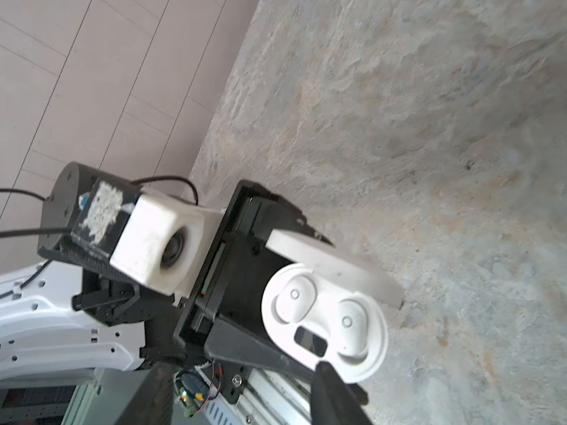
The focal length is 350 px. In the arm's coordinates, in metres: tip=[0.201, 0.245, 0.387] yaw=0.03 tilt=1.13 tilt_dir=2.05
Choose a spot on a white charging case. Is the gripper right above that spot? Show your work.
White charging case: pixel (322, 313)
Going straight down, the gripper lands at: (359, 381)
Offset right in the picture ≈ -0.011 m
Offset up in the picture ≈ 0.025 m
Picture right, in the arm's axes = (cos(yaw), sin(yaw)) = (cos(0.03), sin(0.03)) = (1.000, 0.030)
Picture up, in the arm's axes = (-sin(yaw), cos(yaw)) = (-0.030, 1.000)
Move = offset right · picture right + offset up · picture up = -0.011 · (1.000, 0.030) + 0.025 · (-0.030, 1.000) = (-0.012, 0.025) m
Target = tip + move = (0.201, 0.245) + (-0.012, 0.025) = (0.189, 0.270) m
Length of the move = √((-0.012)² + 0.025²) = 0.028 m
Lined up (within 0.02 m)? 0.028 ≥ 0.02, so no
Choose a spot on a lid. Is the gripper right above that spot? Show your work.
Lid: pixel (337, 264)
Going straight down, the gripper lands at: (359, 381)
Offset right in the picture ≈ 0.014 m (measured parallel to the ground, though from here the point appears left of the landing spot)
Offset up in the picture ≈ 0.037 m
Picture right, in the arm's axes = (cos(yaw), sin(yaw)) = (cos(0.03), sin(0.03)) = (1.000, 0.030)
Picture up, in the arm's axes = (-sin(yaw), cos(yaw)) = (-0.030, 1.000)
Move = offset right · picture right + offset up · picture up = 0.014 · (1.000, 0.030) + 0.037 · (-0.030, 1.000) = (0.013, 0.037) m
Target = tip + move = (0.201, 0.245) + (0.013, 0.037) = (0.214, 0.282) m
Length of the move = √(0.013² + 0.037²) = 0.039 m
Lined up (within 0.02 m)? 0.039 ≥ 0.02, so no
